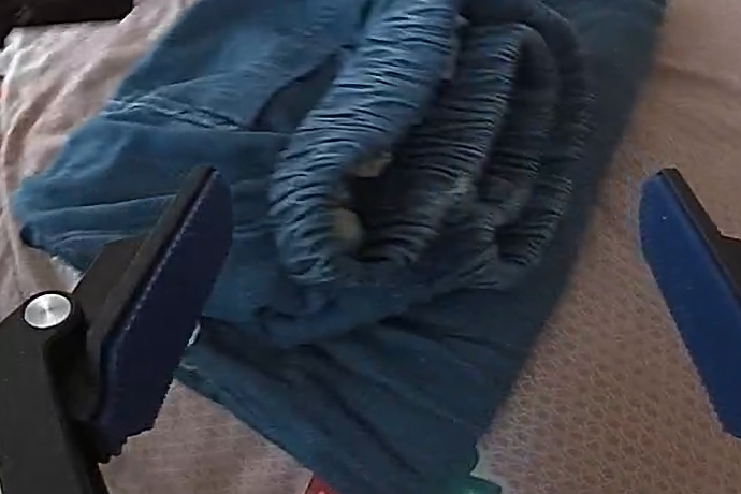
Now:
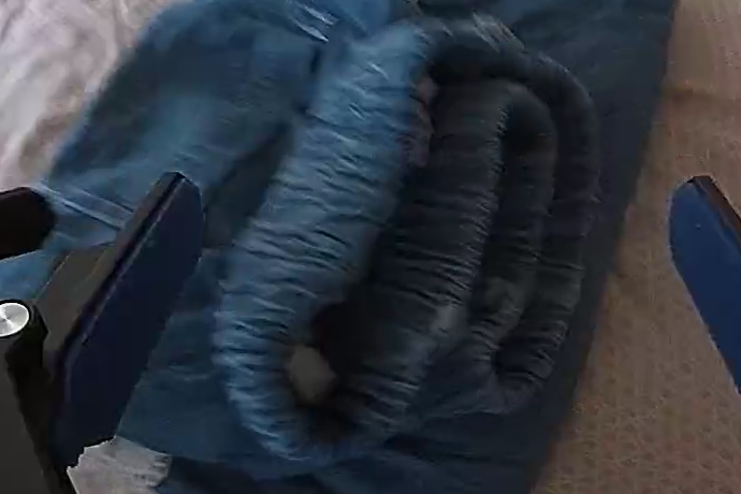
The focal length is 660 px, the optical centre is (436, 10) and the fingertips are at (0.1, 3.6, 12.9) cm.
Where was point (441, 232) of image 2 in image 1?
[461, 128]
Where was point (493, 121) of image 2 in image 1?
[510, 49]
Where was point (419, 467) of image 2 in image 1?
[421, 345]
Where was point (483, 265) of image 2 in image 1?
[491, 162]
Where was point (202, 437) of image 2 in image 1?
[243, 292]
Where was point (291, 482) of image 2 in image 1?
[307, 352]
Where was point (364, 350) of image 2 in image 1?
[394, 209]
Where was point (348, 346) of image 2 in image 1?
[381, 207]
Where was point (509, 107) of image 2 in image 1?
[523, 42]
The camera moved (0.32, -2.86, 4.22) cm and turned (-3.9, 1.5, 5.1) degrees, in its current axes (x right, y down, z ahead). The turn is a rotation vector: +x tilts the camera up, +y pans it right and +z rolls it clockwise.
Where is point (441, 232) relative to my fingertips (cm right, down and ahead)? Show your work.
In image 1: (461, 128)
Lens distortion: small
With the camera's turn undone = (461, 128) rotated by (3.9, -1.5, -5.1) degrees = (452, 80)
Disparity in y = 80 − 232 = -152 px
Pixels from centre = 80 − 10 = 70 px
Depth = (focal length × move down − pixels from centre × move ahead) ÷ disparity = (660 × (-2.86) − 70 × 4.22) ÷ (-152) = (-1887.6 − 295.4) ÷ (-152) = -2183 ÷ (-152) = 14.4 cm
Right of the camera ≈ 0.1 cm
Down from the camera ≈ 5.0 cm
Offset = (right, down, depth) − fingertips = (0.1, 5.0, 14.4) − (0.1, 3.6, 12.9) = (0.0, 1.4, 1.5) cm
Between the fingers? maybe
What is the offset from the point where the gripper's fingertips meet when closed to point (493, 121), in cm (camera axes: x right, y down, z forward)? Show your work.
In image 1: (510, 49)
Lens distortion: small
With the camera's turn undone = (510, 49) rotated by (3.9, -1.5, -5.1) degrees = (494, -2)
Disparity in y = -2 − 121 = -123 px
Pixels from centre = -2 − 10 = -12 px
Depth = (focal length × move down − pixels from centre × move ahead) ÷ disparity = (660 × (-2.86) − (-12) × 4.22) ÷ (-123) = (-1887.6 − (-50.64)) ÷ (-123) = -1836.96 ÷ (-123) = 14.9 cm
Right of the camera = (x − centre x) × depth ÷ focal length = (493 − 436) × 14.9 ÷ 660 = 1.3 cm
Down from the camera = (y − centre y) × depth ÷ focal length = (121 − 10) × 14.9 ÷ 660 = 2.5 cm
Offset = (right, down, depth) − fingertips = (1.3, 2.5, 14.9) − (0.1, 3.6, 12.9) = (1.2, -1.1, 2.0) cm
Between the fingers? no
